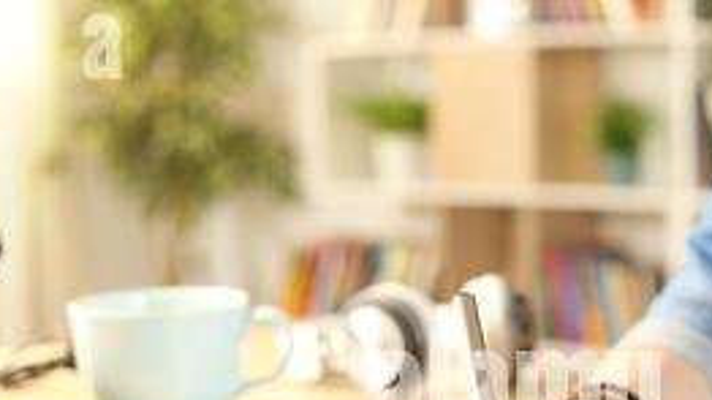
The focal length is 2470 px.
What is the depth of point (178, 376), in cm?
135.0
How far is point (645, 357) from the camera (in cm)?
124.9
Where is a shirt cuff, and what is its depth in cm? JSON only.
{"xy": [710, 368], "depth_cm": 127.6}
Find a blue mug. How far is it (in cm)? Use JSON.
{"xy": [169, 355], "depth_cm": 134.5}
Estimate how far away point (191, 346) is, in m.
1.357
